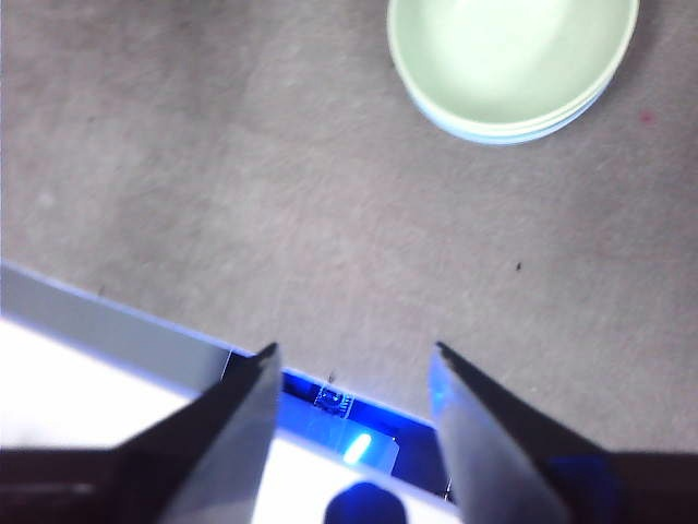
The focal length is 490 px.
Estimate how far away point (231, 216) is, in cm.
40.5
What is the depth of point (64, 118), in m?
0.452
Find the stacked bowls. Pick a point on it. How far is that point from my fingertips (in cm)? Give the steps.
Where the fingertips would meet: at (357, 355), depth ≈ 13.4 cm
Stacked bowls: at (512, 64), depth ≈ 35.5 cm
Forward = object depth - fingertip depth = 35.5 - 13.4 = 22.1 cm
Right of the fingertips ≈ 11.1 cm
Down from the fingertips ≈ -16.7 cm
Distance = sqrt(forward^2 + right^2 + down^2) = sqrt(22.1^2 + 11.1^2 + (-16.7)^2) = 29.8 cm
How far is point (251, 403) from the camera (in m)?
0.099
